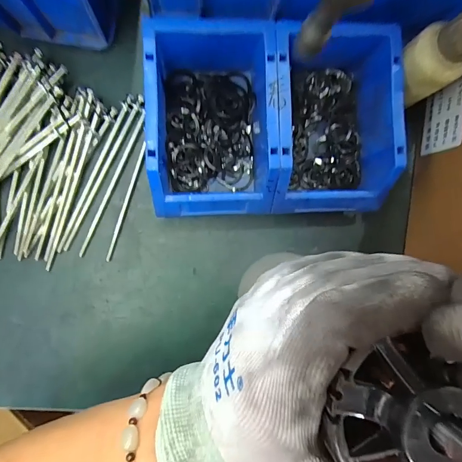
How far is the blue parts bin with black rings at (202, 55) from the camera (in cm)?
31.7
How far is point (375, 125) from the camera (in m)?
0.29
